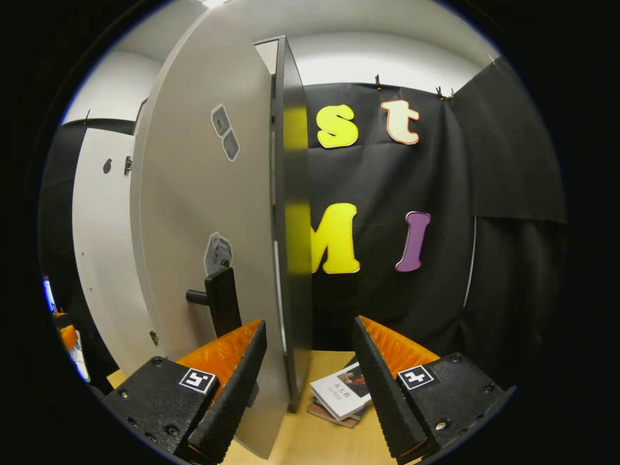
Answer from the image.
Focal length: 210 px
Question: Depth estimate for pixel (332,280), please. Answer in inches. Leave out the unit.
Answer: 34.8

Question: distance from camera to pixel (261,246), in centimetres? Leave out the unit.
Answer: 28.8

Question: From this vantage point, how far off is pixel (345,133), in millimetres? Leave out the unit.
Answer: 824

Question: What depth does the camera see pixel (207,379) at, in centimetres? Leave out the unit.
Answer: 5.8

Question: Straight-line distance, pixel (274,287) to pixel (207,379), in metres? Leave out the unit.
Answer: 0.272

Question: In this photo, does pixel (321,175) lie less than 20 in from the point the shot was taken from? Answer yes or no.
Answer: no

